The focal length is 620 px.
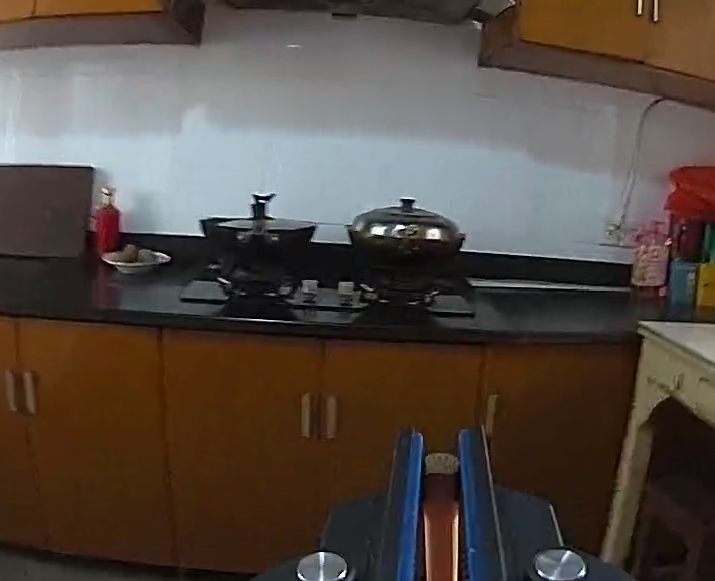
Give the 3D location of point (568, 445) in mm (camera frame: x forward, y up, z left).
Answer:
(1466, -394, -524)

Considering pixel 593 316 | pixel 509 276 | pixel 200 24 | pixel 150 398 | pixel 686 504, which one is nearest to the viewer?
pixel 686 504

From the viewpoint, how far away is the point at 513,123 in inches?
73.49

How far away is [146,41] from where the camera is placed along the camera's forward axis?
171.6 centimetres

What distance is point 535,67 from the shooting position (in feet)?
5.75

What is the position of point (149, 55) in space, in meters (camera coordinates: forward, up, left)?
(1.771, 0.722, 0.667)

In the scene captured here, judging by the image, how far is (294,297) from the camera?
1514 mm

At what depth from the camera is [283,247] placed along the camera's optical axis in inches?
60.54

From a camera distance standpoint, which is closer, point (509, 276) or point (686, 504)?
point (686, 504)

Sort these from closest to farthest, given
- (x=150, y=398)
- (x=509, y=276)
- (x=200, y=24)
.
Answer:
1. (x=150, y=398)
2. (x=200, y=24)
3. (x=509, y=276)

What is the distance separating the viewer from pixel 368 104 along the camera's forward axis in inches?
72.19

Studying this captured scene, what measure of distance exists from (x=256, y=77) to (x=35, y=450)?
123.0 cm

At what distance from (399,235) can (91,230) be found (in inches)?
38.37

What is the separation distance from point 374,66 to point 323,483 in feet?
3.97

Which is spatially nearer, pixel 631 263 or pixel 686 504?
pixel 686 504

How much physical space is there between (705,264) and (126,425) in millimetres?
1740

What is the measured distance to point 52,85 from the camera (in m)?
1.77

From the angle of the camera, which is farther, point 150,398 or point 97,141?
point 97,141

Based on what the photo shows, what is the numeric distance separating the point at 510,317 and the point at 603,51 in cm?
75.7

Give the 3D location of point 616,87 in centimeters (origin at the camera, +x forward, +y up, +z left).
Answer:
(182.6, 66.9, -83.1)

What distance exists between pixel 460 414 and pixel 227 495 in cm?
60.0

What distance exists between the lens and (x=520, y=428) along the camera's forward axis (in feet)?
4.75

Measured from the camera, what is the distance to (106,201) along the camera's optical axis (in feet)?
5.88
